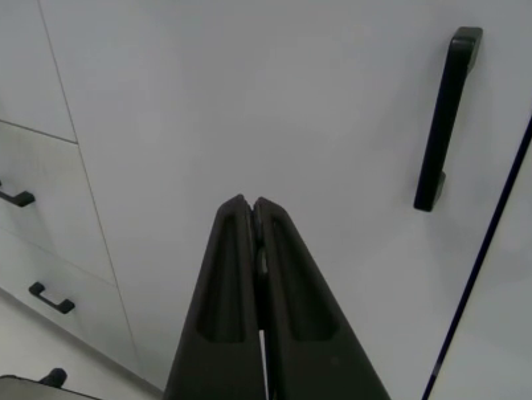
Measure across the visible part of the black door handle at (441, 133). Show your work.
Real span: about 10.0 cm
Opposite edges: (421, 210), (469, 28)
Span in pixels = sqrt((469 - 421)^2 + (210 - 28)^2) = 188 px
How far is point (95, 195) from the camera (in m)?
0.502
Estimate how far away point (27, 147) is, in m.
0.540
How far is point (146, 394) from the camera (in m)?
0.795
